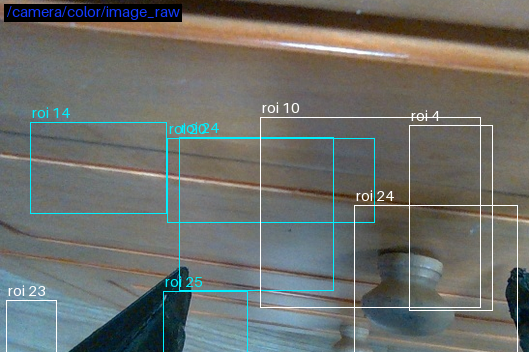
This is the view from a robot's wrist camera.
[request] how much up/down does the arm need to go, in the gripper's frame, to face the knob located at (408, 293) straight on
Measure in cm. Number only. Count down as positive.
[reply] +0.2
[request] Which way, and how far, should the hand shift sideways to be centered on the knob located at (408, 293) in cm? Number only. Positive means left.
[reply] -1.7
